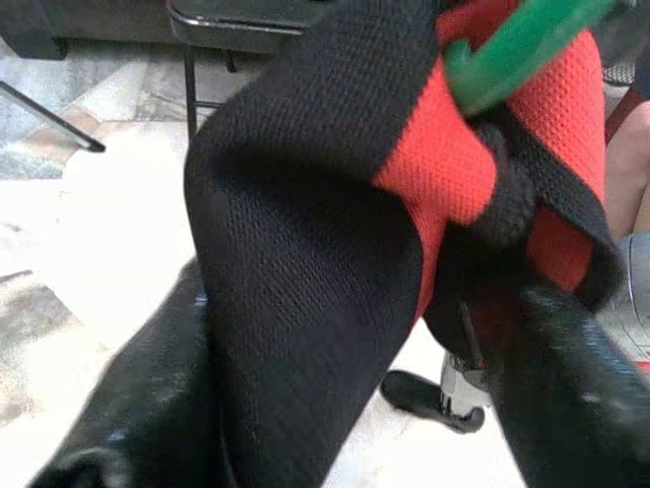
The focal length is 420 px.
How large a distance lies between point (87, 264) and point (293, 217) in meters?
0.882

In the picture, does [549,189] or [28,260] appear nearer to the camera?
[549,189]

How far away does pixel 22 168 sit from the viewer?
0.903 metres

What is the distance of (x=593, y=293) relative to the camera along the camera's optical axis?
7.4cm

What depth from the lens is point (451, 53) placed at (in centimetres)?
6.2

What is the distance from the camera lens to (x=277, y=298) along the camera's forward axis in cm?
6.2

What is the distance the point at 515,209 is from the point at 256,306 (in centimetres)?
4.3

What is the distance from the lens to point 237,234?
0.061 metres

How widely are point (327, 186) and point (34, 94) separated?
1249 millimetres

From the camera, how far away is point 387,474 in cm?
67.7

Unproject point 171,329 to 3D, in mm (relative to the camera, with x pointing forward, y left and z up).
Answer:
(62, 24, -13)

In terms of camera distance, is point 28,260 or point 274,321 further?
point 28,260

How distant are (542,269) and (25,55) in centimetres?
135.5

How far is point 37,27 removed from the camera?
972mm

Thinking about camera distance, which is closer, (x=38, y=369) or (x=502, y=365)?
(x=502, y=365)

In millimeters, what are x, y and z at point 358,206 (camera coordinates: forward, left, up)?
(68, -5, 6)

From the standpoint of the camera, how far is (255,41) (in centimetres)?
64.7
